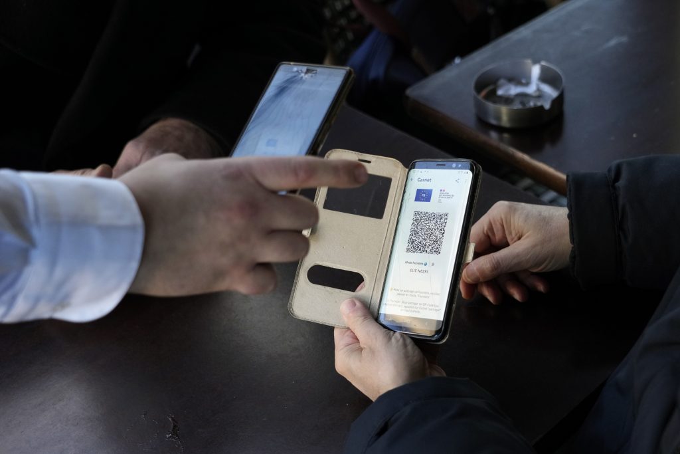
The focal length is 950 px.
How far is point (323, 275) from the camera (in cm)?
84.2
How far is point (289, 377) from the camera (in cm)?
78.7
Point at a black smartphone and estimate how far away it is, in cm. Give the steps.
Pixel: (429, 248)
Opposite edges: (409, 335), (449, 161)
Apparent size = sqrt((449 - 409)^2 + (335 - 161)^2) = 179 px
Real size ≈ 14.6 cm
Depth = focal length * real size / apparent size = 950 * 14.6 / 179 = 77.5 cm
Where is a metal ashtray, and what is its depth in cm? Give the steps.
Pixel: (518, 93)
Opposite edges: (475, 97), (563, 90)
Apparent size = sqrt((563 - 475)^2 + (97 - 90)^2) = 88 px
Real size ≈ 9.4 cm
Depth = focal length * real size / apparent size = 950 * 9.4 / 88 = 101.5 cm
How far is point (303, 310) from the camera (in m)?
0.807
